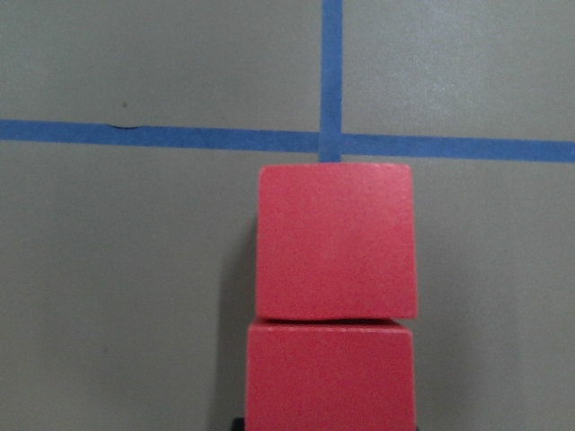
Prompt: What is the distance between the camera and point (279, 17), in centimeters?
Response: 20.1

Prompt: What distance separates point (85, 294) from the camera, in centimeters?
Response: 18.1

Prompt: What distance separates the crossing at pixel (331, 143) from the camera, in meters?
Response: 0.189

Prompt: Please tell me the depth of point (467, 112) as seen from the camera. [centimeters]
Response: 19.0

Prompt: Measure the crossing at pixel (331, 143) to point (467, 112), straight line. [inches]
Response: 2.5

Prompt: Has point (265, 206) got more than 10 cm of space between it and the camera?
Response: Yes

